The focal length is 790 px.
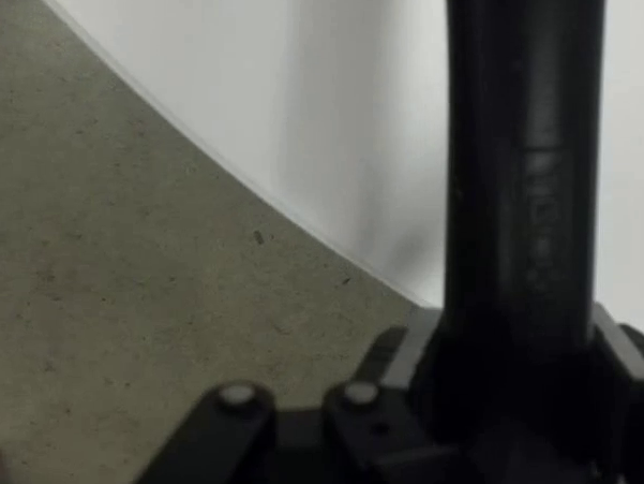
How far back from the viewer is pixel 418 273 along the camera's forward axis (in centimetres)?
21.9

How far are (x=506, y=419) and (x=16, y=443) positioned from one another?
1029 mm

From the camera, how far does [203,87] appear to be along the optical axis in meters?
0.201

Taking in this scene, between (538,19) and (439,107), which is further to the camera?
(439,107)

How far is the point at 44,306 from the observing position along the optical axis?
0.980 metres

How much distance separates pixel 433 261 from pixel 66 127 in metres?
0.776

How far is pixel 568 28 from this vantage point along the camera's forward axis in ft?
0.420

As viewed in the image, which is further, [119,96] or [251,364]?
[251,364]

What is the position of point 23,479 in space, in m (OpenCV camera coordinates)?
(-0.400, 0.319, 1.066)

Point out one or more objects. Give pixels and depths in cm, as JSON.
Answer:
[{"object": "handle", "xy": [525, 115], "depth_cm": 13.0}]

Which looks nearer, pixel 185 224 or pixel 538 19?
pixel 538 19

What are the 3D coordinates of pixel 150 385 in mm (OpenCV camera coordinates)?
(-222, 187, 1028)

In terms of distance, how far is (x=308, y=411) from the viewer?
0.401ft

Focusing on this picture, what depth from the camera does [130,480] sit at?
1.079m

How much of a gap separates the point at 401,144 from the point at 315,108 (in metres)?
0.024

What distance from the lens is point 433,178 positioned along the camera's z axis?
8.29 inches

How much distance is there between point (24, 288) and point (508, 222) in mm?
925

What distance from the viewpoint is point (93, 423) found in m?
1.041
